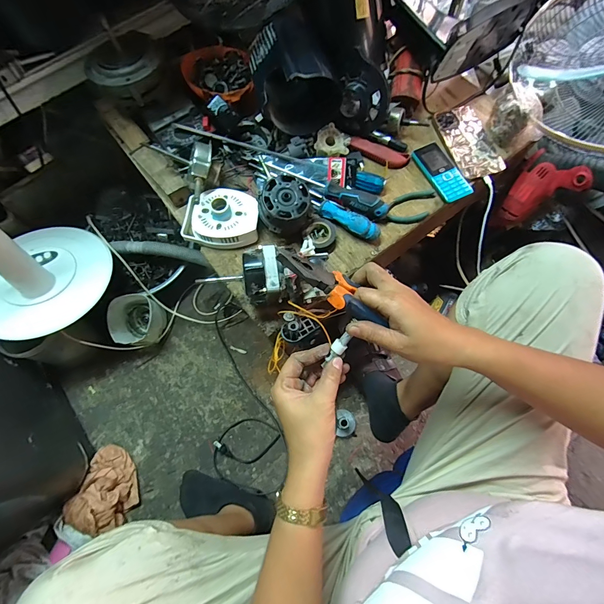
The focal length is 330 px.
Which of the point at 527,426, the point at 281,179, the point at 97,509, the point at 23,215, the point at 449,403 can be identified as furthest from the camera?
the point at 23,215

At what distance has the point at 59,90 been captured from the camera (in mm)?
641

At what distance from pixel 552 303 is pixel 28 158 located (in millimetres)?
965

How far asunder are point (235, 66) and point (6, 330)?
679 mm

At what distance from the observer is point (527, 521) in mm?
244

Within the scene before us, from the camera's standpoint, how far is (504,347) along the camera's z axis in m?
0.328

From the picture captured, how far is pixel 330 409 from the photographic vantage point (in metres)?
0.334

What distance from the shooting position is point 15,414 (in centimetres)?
66.7

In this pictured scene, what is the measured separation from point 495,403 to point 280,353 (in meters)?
0.304

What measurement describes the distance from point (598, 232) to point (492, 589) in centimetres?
74.5

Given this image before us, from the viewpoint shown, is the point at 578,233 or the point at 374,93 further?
the point at 578,233

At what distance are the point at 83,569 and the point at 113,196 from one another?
82.7cm

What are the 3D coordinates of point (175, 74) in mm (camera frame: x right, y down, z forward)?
(-245, -441, 645)

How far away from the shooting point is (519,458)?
41.2 centimetres

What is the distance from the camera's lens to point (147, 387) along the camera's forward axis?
0.828 m

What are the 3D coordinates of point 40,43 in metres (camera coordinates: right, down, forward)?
(-0.485, -0.479, 0.616)

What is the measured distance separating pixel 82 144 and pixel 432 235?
87.4 cm

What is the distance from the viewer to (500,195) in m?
0.786

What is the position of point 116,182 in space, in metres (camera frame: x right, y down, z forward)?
(-0.483, -0.311, 0.865)

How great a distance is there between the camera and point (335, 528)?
449 millimetres

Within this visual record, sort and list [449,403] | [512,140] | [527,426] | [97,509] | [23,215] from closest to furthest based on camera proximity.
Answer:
[527,426]
[449,403]
[512,140]
[97,509]
[23,215]

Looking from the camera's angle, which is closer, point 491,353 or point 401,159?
point 491,353

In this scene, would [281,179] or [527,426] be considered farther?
[281,179]
